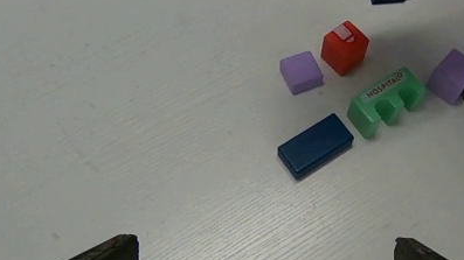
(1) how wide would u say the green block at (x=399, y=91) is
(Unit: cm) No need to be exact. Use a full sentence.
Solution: For the green block at (x=399, y=91), the width is 3 centimeters.
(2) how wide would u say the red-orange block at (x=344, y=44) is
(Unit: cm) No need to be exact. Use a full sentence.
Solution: For the red-orange block at (x=344, y=44), the width is 4 centimeters.
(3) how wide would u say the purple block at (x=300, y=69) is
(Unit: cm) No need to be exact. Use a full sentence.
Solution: For the purple block at (x=300, y=69), the width is 3 centimeters.
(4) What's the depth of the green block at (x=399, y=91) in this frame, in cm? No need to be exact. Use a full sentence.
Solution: The green block at (x=399, y=91) lies at roughly 39 centimeters from the camera.
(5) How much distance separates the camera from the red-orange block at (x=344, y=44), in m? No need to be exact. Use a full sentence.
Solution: The red-orange block at (x=344, y=44) appears at a camera distance of 0.40 meters.
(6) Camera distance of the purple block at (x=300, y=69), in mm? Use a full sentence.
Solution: The purple block at (x=300, y=69) lies at roughly 410 millimeters from the camera.
